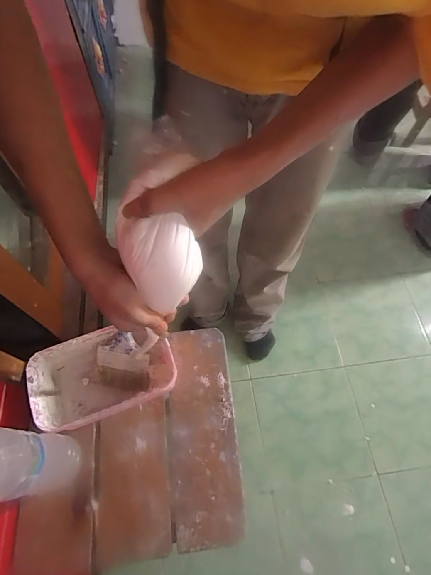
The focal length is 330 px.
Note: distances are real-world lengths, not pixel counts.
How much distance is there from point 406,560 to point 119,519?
0.829m

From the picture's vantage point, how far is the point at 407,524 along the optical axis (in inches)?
34.08

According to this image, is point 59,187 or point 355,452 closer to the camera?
point 59,187

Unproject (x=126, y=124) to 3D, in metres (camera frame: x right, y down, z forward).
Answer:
(-0.456, -0.834, 1.691)

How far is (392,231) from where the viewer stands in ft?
4.157

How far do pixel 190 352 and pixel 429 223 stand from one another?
3.419 feet

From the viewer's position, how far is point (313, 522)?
86.9cm

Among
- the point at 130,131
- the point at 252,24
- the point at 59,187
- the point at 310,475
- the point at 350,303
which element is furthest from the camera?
the point at 130,131

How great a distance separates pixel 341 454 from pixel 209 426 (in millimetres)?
640

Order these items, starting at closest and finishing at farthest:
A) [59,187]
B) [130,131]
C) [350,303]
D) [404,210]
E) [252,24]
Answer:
1. [59,187]
2. [252,24]
3. [350,303]
4. [404,210]
5. [130,131]

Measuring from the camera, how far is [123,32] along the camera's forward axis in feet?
5.306

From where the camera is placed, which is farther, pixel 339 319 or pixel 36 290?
pixel 339 319

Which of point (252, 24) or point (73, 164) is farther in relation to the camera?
point (252, 24)

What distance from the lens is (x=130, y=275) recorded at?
0.345 m

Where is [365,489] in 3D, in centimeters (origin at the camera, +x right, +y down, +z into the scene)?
(41.0, 55.3, 90.5)

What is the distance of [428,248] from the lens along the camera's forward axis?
118.8 centimetres

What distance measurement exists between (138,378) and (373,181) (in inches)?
64.38

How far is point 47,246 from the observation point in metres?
0.899

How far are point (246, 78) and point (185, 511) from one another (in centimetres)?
56.6

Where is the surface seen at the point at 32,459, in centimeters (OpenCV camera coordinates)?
(-17.9, 16.8, 32.3)

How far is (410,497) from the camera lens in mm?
885

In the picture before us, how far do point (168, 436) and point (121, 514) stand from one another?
0.109 meters

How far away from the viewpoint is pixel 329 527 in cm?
86.6
